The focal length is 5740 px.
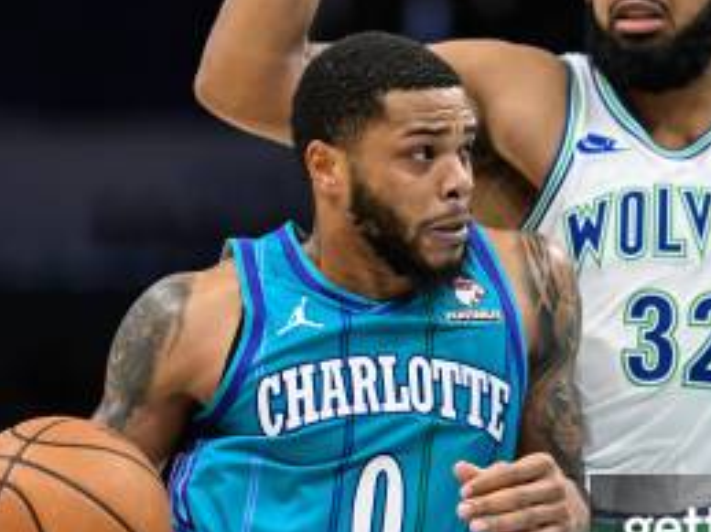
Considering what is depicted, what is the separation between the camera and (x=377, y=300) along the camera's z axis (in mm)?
12142

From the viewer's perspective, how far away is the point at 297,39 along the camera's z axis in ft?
43.1

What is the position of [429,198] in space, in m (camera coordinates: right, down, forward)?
(0.15, -0.14, 11.85)

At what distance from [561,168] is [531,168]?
0.38 feet

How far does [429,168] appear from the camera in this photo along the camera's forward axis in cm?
1190

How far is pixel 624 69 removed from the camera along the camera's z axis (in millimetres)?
13503

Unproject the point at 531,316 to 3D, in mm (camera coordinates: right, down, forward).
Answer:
(379, 109, 12371)

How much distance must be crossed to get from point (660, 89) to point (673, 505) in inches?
41.2

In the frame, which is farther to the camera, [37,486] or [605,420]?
[605,420]

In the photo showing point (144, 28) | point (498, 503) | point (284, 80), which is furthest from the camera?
point (144, 28)

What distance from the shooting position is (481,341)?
12106mm

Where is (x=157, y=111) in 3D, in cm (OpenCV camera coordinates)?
(-140, -110, 4058)

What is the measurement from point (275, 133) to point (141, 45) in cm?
2721

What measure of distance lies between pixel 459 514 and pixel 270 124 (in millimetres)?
2265

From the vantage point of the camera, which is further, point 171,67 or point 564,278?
point 171,67

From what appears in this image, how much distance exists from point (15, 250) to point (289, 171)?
2.72 metres

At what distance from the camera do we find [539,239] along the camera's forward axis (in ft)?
41.7

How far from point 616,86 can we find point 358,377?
1.96m

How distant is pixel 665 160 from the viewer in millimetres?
13458

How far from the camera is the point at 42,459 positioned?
37.0 ft

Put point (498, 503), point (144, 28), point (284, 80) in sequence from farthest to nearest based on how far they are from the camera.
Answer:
point (144, 28)
point (284, 80)
point (498, 503)

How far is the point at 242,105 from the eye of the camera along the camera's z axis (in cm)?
1319

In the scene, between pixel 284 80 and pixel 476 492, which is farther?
pixel 284 80
